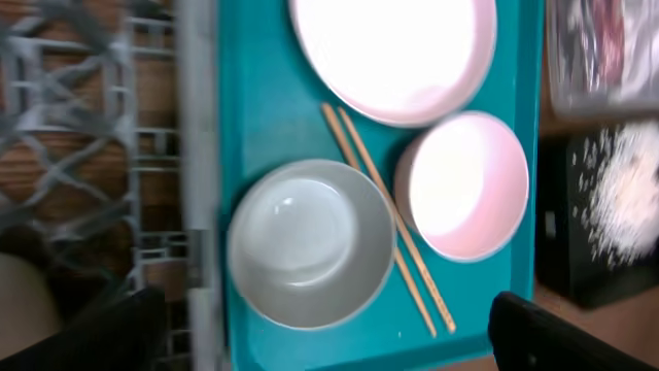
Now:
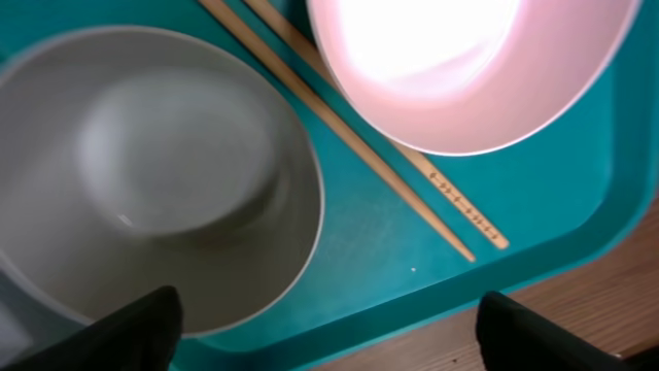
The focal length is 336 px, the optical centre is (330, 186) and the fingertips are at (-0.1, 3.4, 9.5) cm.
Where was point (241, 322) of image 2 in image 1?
[315, 328]
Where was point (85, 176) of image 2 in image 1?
[254, 225]
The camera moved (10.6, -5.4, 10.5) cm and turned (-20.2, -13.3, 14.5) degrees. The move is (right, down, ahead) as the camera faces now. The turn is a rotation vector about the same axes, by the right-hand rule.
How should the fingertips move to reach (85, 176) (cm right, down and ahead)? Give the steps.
Same point in image 1: (254, 225)
Lens distortion: small
Corrected for the turn = (254, 225) rotated by (20.2, 13.3, -14.5) degrees = (330, 114)
Parallax in x = 330 − 85 = 245 px
Pixels from centre = 330 − 330 = 0 px
Depth = (focal length × move right − pixels from centre × move ahead) / parallax = (336 × 10.6 − 0 × 10.5) / 245 = (3561.6 − 0) / 245 = 3561.6 / 245 = 14.5 cm
Right of the camera = (x − centre x) × depth / focal length = (85 − 330) × 14.5 / 336 = -10.6 cm
Down from the camera = (y − centre y) × depth / focal length = (176 − 186) × 14.5 / 336 = -0.4 cm
Offset = (right, down, depth) − fingertips = (-10.6, -0.4, 14.5) − (-0.1, 3.4, 9.5) = (-10.5, -3.8, 5.0) cm
Is that point where the fingertips would close? no
